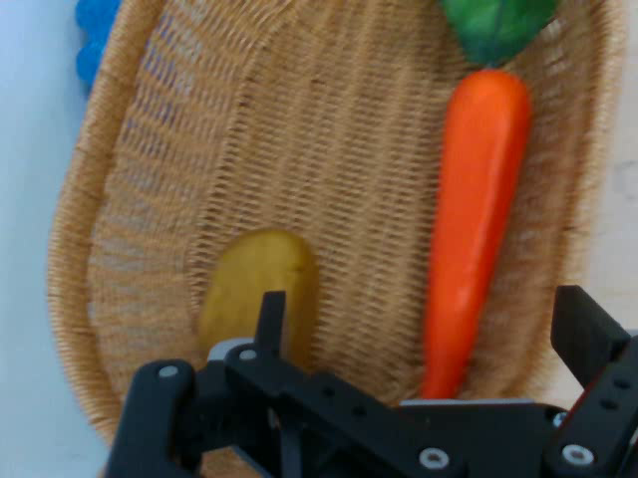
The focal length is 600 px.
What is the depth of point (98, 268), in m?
0.338
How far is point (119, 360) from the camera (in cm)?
32.7
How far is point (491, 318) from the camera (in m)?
0.299
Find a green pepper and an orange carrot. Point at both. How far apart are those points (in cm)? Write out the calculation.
Green pepper: at (495, 23), depth ≈ 30.5 cm
Orange carrot: at (478, 214), depth ≈ 29.8 cm
Offset in the image plane ≈ 9.7 cm
Depth offset = 30.5 - 29.8 = 0.7 cm
Straight-line distance = √(offset in the image plane² + depth offset²) = √(9.7² + 0.7²) = 9.7 cm
